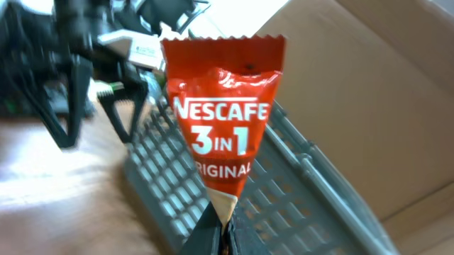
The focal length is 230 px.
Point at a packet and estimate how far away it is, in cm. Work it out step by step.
Pixel: (224, 74)
Opposite edges: (223, 39), (231, 215)
Size in the image = sqrt((231 - 223)^2 + (215 - 39)^2) = 176 px
True size: about 5.4 cm
Distance from the camera = focal length * true size / size in the image = 230 * 5.4 / 176 = 7.1 cm
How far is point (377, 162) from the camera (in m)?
0.649
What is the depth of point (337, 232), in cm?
26.2
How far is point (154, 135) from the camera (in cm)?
37.4
